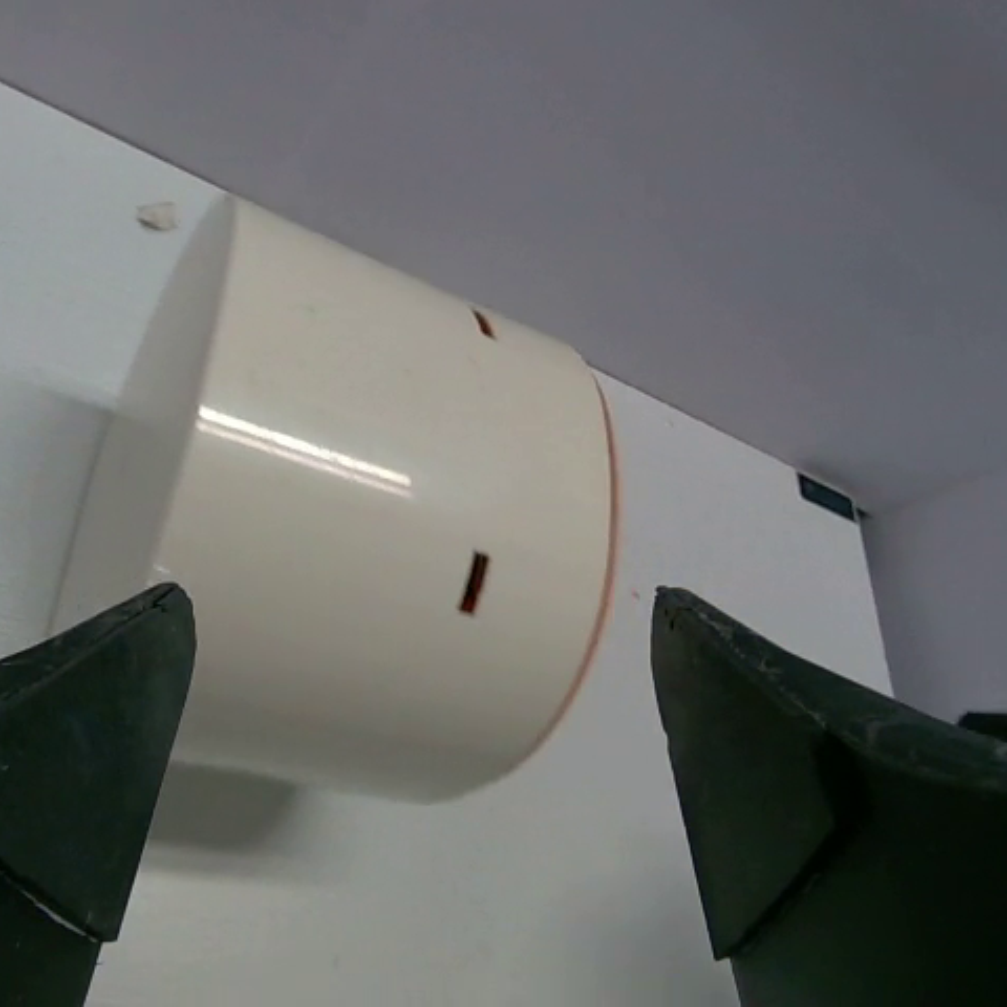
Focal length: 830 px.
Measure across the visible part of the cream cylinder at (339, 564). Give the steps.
Physical span ≈ 20.2 cm
Opposite edges: (253, 770), (452, 296)
Apparent span = √((452 - 253)² + (770 - 296)²) = 514 px
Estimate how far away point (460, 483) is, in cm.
28.9
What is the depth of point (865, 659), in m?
0.87
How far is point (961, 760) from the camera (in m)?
0.07
